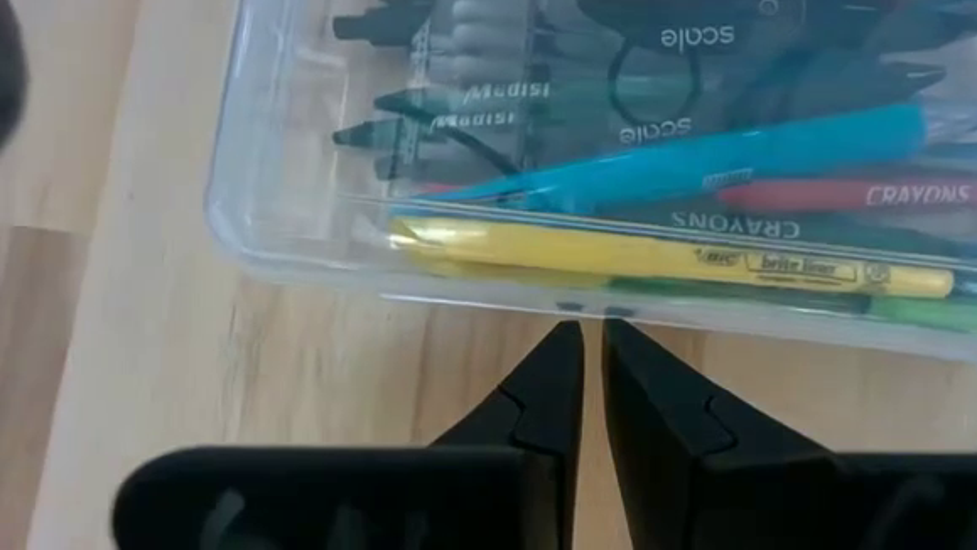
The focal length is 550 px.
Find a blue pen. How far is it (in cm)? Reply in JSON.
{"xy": [741, 156], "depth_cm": 13.6}
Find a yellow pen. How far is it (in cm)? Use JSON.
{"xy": [677, 255], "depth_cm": 13.6}
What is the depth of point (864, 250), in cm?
13.7
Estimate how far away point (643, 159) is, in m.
0.137
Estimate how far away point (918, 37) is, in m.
0.146
